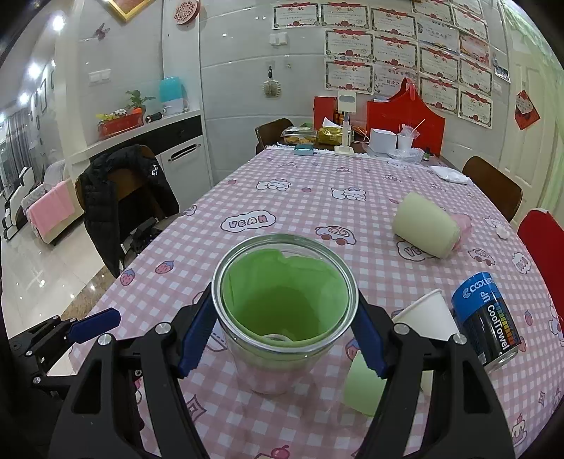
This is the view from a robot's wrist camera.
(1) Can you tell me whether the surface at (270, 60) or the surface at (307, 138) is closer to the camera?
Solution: The surface at (307, 138) is closest.
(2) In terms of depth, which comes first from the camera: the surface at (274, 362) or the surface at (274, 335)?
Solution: The nearer one is the surface at (274, 362).
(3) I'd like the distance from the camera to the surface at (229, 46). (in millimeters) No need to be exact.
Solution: Looks like 989 millimeters.
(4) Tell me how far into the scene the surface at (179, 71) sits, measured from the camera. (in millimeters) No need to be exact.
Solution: The camera is 1128 millimeters from the surface at (179, 71).
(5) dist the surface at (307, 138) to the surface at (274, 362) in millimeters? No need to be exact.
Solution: About 856 millimeters.
